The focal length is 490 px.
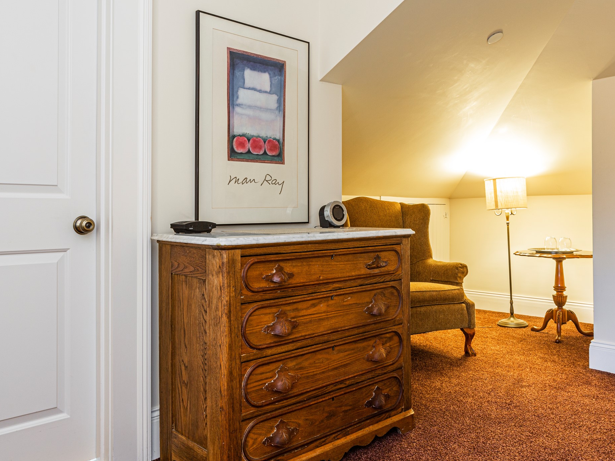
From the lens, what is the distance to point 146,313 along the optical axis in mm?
1814

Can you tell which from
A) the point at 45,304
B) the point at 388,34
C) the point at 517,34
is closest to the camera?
the point at 45,304

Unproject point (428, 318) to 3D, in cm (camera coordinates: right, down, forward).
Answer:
(77, 56, 312)

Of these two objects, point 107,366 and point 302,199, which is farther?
point 302,199

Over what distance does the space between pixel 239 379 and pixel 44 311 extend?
73 cm

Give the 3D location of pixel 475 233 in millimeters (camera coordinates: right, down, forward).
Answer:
(1654, 31, 4815)

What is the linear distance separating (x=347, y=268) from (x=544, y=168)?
2.99 meters

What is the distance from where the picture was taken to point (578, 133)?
3613 millimetres

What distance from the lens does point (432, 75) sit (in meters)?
2.83

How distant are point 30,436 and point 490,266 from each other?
4.11 meters

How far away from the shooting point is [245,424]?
1564 millimetres

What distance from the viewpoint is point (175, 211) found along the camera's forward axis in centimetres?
192

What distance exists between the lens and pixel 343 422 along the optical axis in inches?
72.4

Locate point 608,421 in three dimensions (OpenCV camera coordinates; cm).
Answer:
(134, 85, 220)

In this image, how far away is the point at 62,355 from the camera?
1728mm

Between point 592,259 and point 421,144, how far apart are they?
173 cm

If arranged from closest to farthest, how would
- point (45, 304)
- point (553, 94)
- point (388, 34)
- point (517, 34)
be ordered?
point (45, 304) < point (388, 34) < point (517, 34) < point (553, 94)

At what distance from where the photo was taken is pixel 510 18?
2.60m

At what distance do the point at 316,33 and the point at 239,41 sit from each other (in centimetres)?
51

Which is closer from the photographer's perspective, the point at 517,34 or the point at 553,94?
the point at 517,34

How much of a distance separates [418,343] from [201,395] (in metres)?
2.33

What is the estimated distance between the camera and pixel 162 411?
5.90ft

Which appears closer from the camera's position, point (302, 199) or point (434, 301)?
point (302, 199)
